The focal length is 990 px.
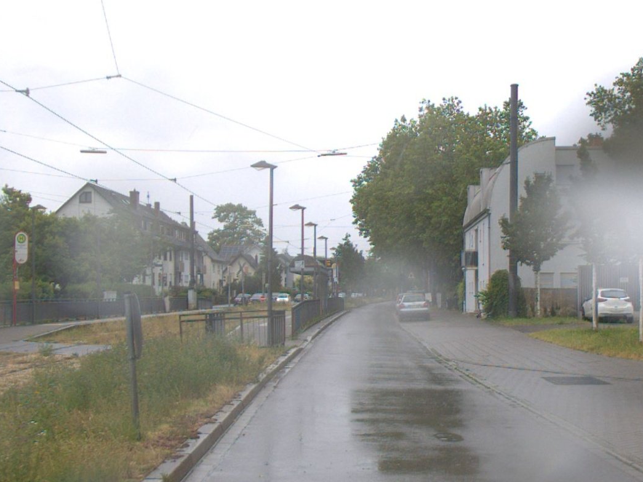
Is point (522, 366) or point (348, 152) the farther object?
point (348, 152)

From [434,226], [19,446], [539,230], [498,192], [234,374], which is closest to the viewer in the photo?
[19,446]

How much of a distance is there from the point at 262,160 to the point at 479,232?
38.8 metres

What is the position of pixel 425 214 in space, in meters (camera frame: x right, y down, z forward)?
(7.81, -1.93, 74.15)

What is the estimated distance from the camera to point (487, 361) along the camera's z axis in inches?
850

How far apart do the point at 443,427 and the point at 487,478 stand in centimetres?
305

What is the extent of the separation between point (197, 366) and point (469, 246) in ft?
184

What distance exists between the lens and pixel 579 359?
20879 mm

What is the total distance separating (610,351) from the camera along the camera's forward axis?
22.8 meters

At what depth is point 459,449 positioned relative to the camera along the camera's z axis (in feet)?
31.4

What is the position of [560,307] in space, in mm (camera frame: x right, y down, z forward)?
(11983, 3160, 49088)

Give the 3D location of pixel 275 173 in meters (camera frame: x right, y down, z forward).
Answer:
(-1.19, -1.65, 25.90)

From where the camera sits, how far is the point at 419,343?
99.0 ft

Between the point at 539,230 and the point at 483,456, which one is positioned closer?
the point at 483,456

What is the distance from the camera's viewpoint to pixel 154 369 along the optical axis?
38.3ft

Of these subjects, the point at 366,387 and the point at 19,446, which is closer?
the point at 19,446

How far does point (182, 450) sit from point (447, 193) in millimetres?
66746

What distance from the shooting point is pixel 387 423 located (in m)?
11.1

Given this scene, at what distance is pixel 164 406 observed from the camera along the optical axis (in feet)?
35.1

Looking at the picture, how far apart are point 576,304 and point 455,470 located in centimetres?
4241

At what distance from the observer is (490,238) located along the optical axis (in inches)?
2107

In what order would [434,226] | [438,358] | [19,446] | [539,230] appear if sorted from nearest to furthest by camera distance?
[19,446] < [438,358] < [539,230] < [434,226]

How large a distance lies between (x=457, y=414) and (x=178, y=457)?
16.0 ft
